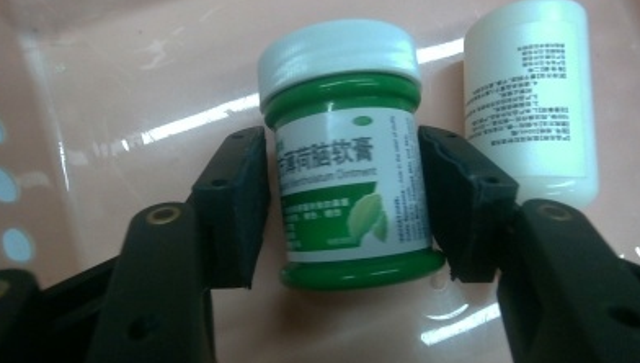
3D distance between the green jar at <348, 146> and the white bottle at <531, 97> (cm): 4.9
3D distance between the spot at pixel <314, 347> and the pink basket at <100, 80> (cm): 10.4
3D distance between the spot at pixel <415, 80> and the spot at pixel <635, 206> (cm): 9.1
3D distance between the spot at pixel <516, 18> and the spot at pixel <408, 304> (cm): 8.4
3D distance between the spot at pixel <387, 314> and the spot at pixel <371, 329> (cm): 0.6
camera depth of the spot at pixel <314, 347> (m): 0.104
